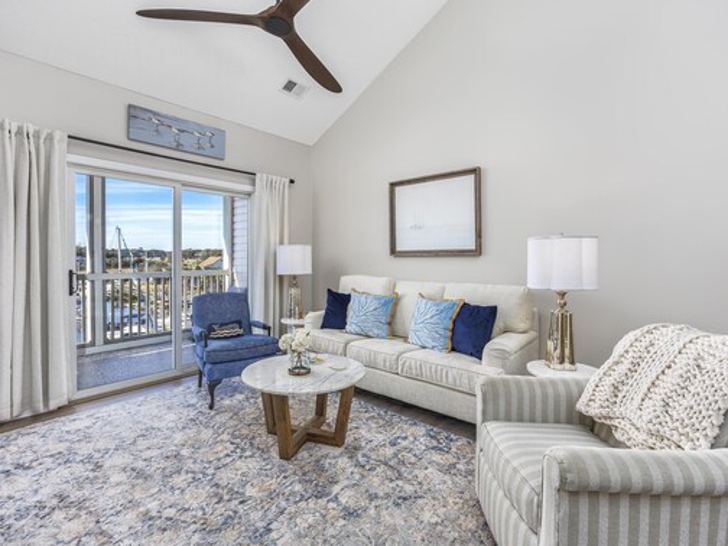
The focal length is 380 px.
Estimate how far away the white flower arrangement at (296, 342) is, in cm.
246.3
